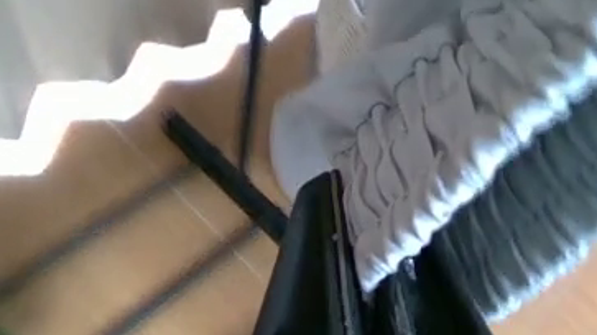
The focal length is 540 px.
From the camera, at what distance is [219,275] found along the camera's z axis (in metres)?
0.781

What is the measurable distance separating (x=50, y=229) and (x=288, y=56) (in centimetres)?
53.1

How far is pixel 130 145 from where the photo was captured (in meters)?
0.888

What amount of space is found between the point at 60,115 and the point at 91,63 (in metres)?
0.096

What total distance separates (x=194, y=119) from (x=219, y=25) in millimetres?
158

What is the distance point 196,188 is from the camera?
0.861 metres

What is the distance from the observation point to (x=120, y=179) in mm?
849

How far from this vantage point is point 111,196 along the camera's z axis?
0.829 meters

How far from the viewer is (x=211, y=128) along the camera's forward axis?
908mm

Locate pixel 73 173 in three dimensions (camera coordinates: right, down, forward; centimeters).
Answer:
(-34.8, 1.0, 84.1)

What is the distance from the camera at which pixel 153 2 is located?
31.22 inches

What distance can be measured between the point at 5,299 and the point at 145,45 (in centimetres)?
41.5

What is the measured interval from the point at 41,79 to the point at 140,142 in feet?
0.618

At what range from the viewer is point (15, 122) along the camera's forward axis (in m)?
0.765

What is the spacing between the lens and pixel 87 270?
758 millimetres

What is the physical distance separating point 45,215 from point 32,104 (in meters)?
0.162

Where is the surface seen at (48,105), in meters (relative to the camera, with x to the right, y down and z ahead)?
(-0.356, -0.087, 0.784)

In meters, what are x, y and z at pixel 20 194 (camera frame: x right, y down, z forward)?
(-0.413, 0.041, 0.806)
